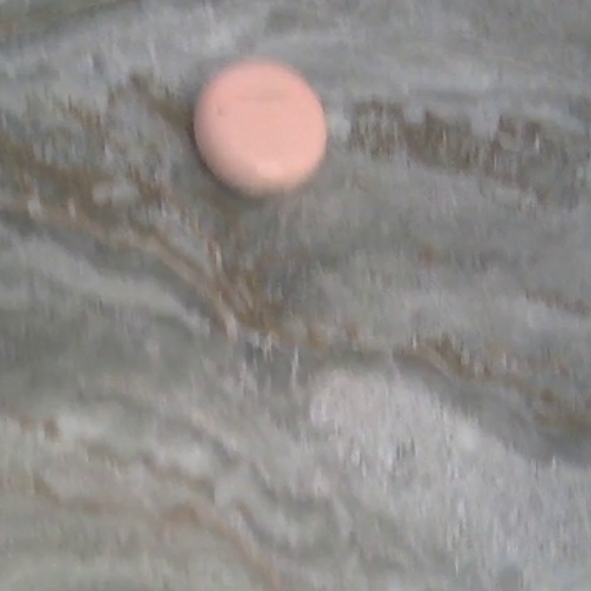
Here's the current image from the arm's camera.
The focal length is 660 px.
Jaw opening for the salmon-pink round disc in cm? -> 4.9
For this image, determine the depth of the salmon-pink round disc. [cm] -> 22.9
